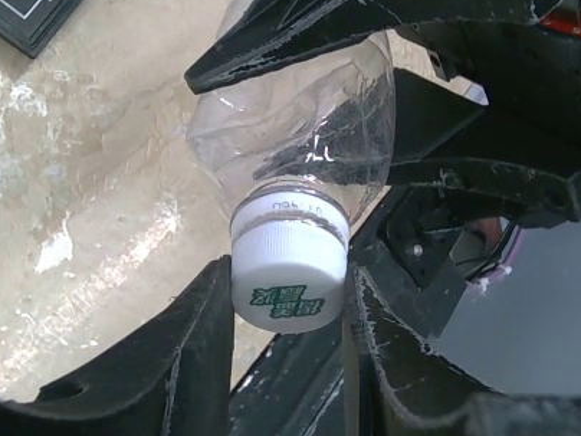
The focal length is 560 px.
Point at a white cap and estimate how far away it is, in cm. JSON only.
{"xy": [291, 259], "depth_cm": 12.6}
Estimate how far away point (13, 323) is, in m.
0.28
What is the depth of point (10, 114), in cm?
29.6
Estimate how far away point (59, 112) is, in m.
0.31
